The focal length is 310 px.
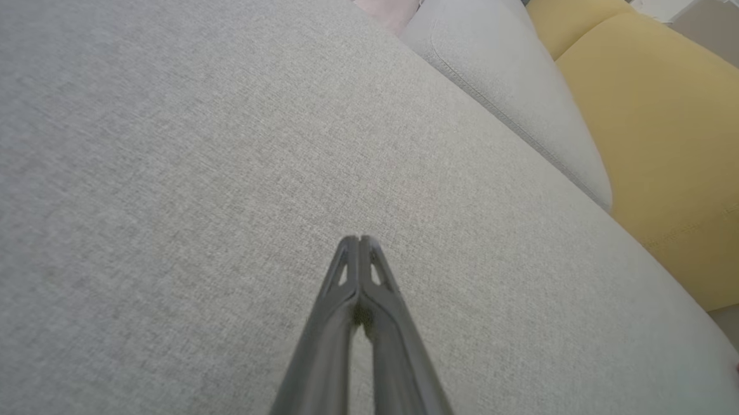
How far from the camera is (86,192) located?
0.365ft

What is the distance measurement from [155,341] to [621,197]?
904 mm

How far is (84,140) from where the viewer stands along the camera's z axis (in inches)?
4.72

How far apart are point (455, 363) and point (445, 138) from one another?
18.0cm

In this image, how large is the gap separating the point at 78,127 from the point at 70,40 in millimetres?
59

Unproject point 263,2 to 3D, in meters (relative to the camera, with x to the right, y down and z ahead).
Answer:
(-0.086, -0.166, 0.247)

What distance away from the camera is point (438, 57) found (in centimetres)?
55.4

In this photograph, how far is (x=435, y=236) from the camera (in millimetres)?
194

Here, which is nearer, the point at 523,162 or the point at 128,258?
the point at 128,258

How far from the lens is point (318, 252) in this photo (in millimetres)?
148

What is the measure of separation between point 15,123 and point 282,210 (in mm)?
110

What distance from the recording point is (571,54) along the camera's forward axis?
1.296 meters

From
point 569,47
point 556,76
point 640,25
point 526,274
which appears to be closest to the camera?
point 526,274

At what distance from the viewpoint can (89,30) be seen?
0.150m

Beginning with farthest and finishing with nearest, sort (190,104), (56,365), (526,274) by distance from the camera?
(526,274), (190,104), (56,365)

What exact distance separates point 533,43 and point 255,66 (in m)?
1.056

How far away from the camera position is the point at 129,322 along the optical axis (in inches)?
3.95

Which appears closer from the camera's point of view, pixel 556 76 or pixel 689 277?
pixel 689 277

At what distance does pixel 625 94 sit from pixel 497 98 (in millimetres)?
629

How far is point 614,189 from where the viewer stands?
0.748 meters

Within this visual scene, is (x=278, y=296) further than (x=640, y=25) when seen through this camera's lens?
No

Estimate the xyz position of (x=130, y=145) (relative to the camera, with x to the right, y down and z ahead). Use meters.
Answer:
(-0.103, -0.027, 0.128)

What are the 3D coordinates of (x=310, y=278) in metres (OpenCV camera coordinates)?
(-0.027, 0.032, 0.140)
